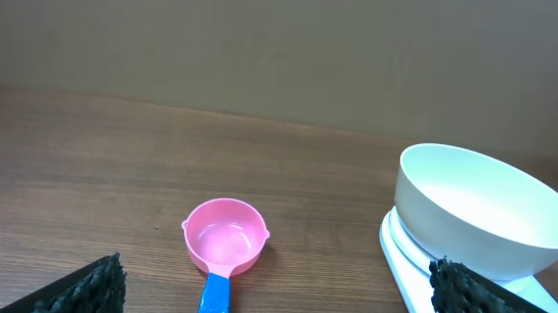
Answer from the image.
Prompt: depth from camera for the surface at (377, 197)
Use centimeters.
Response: around 45.4 centimeters

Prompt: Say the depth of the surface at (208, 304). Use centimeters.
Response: around 24.9 centimeters

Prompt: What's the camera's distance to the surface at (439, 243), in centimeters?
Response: around 28.5 centimeters

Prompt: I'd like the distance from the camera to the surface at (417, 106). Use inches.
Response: around 24.7 inches

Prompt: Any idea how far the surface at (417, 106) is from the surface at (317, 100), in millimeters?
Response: around 193 millimeters

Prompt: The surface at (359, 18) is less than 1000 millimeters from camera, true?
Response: yes

